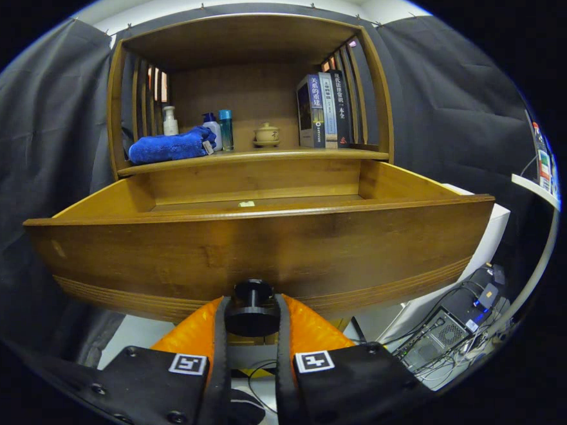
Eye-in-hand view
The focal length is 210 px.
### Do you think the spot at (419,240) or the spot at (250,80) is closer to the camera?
The spot at (419,240).

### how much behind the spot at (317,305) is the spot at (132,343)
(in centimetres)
36.4 centimetres.

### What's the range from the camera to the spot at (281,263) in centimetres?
14.7 centimetres.

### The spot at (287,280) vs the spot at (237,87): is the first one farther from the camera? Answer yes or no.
No.

